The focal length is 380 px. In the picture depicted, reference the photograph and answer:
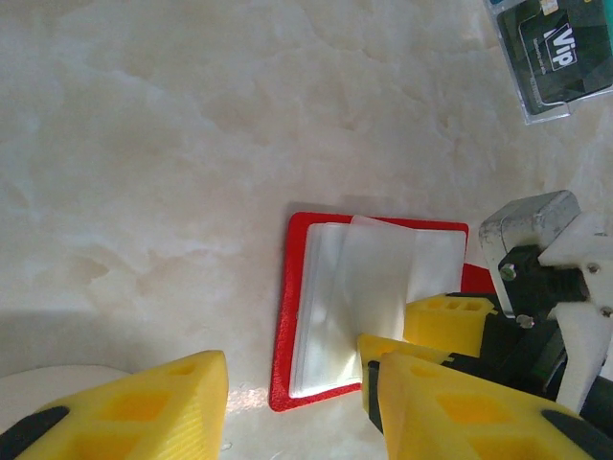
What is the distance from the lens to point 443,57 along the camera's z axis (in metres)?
0.249

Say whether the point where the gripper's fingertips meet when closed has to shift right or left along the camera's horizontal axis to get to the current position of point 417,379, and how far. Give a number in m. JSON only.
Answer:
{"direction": "right", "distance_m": 0.022}

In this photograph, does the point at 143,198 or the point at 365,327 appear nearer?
the point at 143,198

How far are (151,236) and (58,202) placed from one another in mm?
35

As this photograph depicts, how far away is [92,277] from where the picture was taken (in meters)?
0.145

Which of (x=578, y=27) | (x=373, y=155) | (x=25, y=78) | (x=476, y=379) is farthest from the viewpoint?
(x=578, y=27)

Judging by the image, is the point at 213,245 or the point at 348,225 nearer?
the point at 213,245

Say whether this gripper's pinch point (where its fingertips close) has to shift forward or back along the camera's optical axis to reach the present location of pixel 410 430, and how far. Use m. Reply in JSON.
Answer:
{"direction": "back", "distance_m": 0.025}

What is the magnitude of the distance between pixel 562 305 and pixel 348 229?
0.335ft

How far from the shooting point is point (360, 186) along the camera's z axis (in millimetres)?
218

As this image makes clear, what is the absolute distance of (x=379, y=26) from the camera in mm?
216

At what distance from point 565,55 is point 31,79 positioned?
0.333m

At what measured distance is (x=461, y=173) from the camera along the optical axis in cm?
27.2

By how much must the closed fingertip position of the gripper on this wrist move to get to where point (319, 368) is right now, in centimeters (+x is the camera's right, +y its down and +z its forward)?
(1.0, 3.8, 10.8)

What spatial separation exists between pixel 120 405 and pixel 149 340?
0.316ft

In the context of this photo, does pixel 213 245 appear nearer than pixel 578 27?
Yes

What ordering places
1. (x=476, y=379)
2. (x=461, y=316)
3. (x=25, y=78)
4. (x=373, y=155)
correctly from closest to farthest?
(x=476, y=379)
(x=25, y=78)
(x=461, y=316)
(x=373, y=155)

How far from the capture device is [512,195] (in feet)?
1.033

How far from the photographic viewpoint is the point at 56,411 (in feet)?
0.205

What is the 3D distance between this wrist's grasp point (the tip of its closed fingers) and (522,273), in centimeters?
9.0

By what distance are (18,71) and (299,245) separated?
0.430 ft

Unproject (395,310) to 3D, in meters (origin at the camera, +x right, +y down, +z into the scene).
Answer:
(0.058, 0.047, 0.229)

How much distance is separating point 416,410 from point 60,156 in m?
0.141

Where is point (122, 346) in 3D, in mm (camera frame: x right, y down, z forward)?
(-73, 46, 154)

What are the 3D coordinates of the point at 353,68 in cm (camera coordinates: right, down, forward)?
(3.0, -9.1, 20.8)

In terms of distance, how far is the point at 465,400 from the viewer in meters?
0.070

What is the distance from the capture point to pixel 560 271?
0.133 meters
